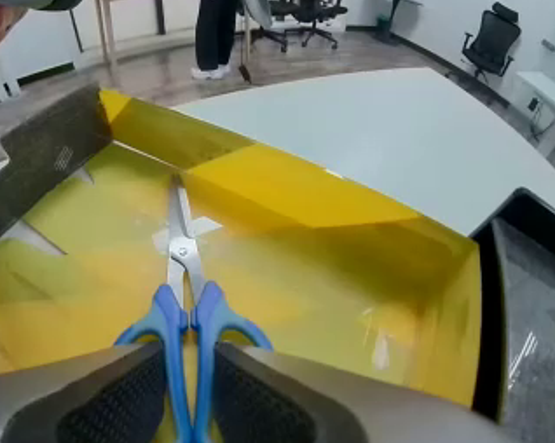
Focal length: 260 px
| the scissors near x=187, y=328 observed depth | 4.9 inches |
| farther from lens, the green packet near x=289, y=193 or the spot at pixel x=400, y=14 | green packet not found |
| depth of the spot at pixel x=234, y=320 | 5.1 inches |
